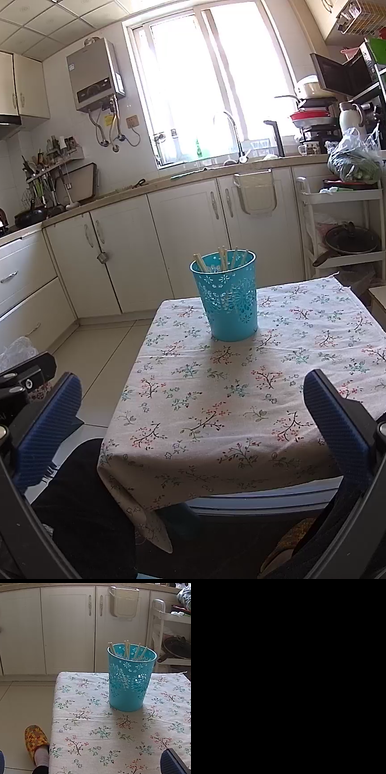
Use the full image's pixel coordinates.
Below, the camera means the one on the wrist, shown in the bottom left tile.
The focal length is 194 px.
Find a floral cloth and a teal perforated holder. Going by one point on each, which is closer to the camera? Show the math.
Floral cloth: at (133, 756), depth ≈ 39.4 cm
Teal perforated holder: at (131, 677), depth ≈ 46.5 cm
Compare the depths: 39.4 < 46.5
Answer: floral cloth
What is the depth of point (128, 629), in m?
1.26
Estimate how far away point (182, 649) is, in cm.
115.3
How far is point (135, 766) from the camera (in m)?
0.37
